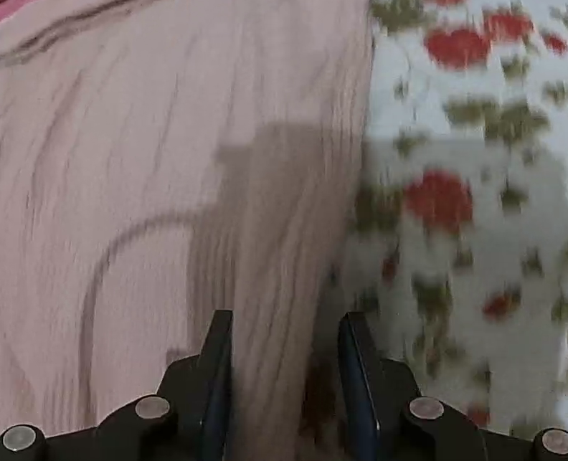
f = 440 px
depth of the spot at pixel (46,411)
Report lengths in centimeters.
Roughly 13cm.
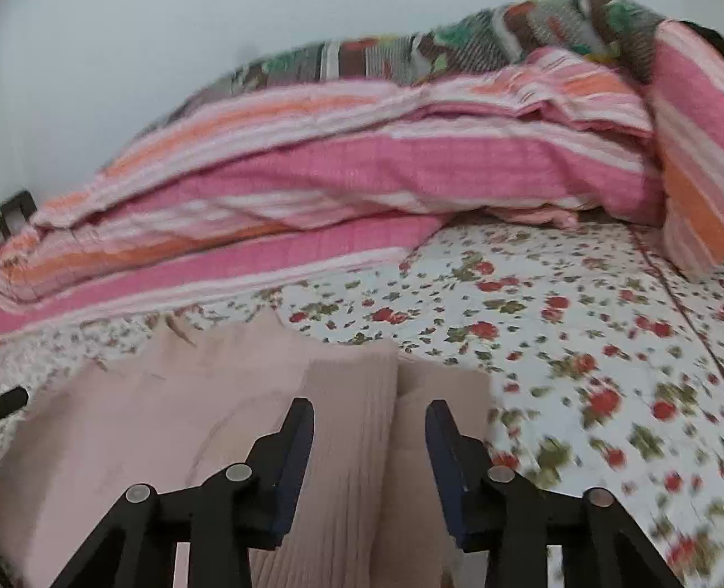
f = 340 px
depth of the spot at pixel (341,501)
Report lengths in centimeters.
Roughly 13cm.
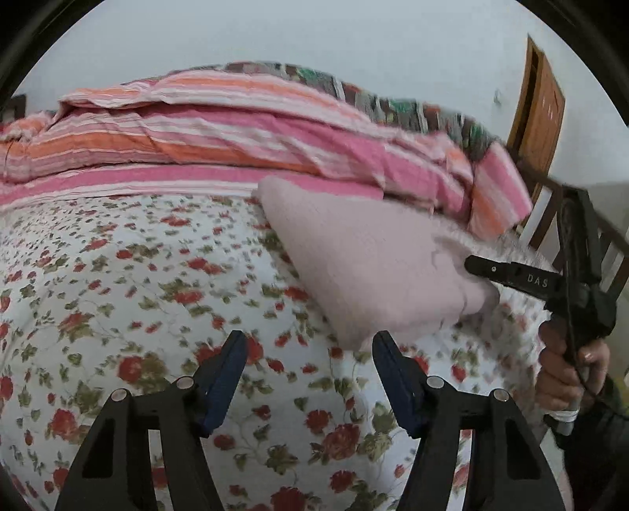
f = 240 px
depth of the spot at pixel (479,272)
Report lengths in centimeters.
Roughly 19cm.
